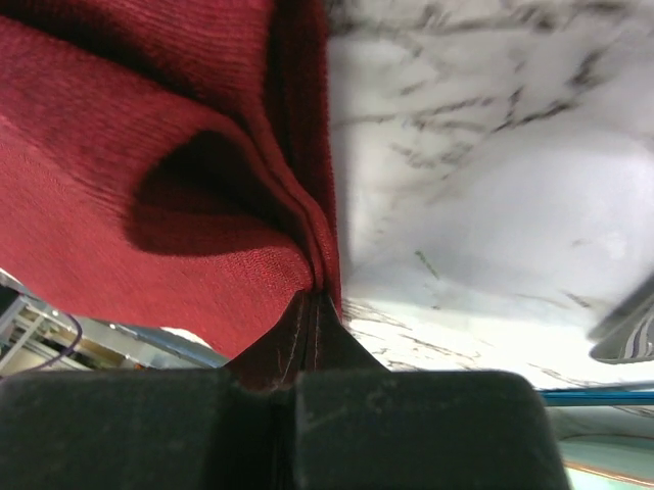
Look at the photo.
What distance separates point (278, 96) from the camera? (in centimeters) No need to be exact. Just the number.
8

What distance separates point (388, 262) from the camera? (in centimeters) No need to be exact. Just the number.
12

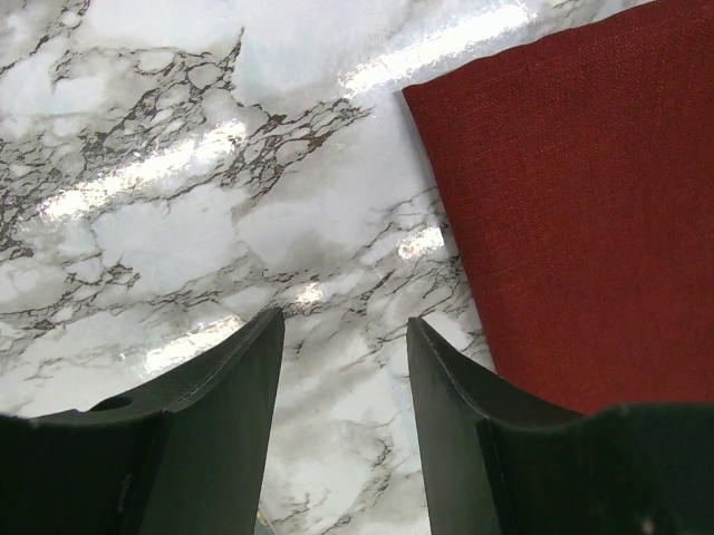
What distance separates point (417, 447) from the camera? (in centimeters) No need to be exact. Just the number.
25

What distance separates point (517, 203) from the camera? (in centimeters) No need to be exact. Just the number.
20

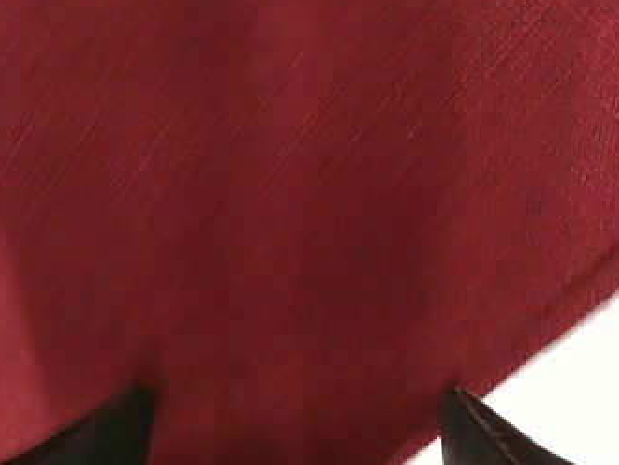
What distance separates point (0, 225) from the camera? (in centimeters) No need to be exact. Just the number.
13

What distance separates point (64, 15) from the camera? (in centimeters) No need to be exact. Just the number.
11

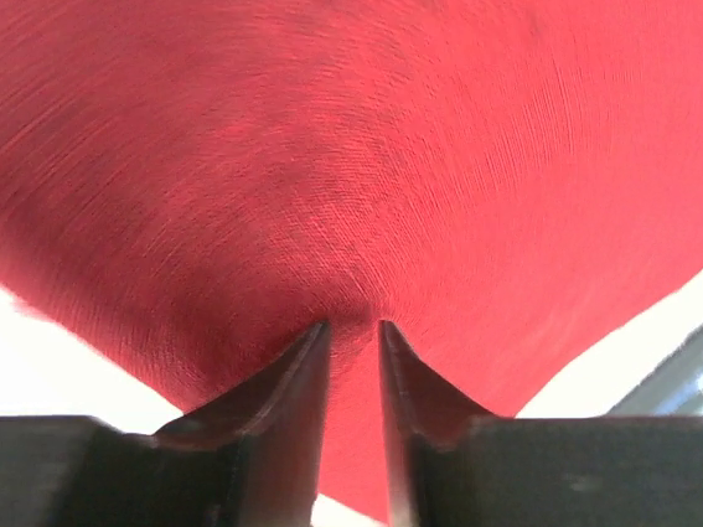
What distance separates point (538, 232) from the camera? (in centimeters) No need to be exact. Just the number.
16

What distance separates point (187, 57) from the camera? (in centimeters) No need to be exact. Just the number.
9

